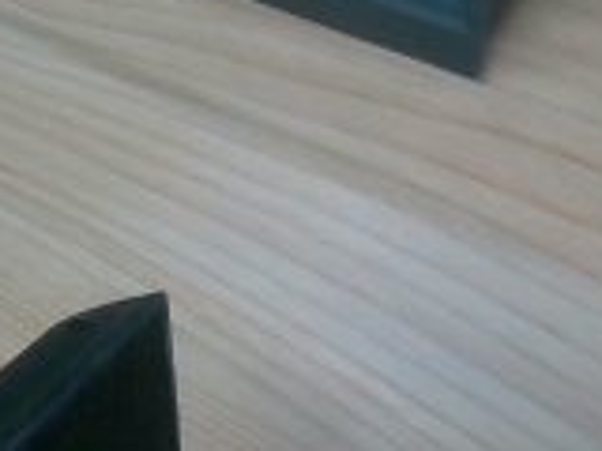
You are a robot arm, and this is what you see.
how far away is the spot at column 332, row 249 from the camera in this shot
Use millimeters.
Roughly 171mm from the viewpoint.
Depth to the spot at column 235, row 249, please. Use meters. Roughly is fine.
The camera is 0.18m from the spot at column 235, row 249.
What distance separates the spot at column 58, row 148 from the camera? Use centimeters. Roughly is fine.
That's 21cm.
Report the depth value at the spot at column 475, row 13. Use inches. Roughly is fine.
Maybe 7in.
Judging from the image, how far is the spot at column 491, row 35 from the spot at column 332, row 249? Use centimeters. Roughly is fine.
About 7cm apart.
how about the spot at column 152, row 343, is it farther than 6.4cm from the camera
yes
